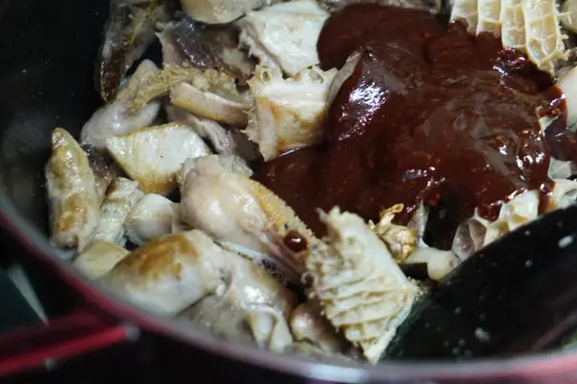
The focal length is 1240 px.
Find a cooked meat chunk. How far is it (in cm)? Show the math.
Position in the image: (359, 283)
Endpoints: (330, 212), (383, 350)
Apparent size = √((383 − 330)² + (350 − 212)²) = 148 px
Actual size ≈ 4.3 cm
Distance = focal length × actual size ÷ apparent size = 1240 × 4.3 ÷ 148 = 36.0 cm
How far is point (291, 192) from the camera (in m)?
0.41
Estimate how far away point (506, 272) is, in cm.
35.8
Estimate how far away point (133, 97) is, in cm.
44.3
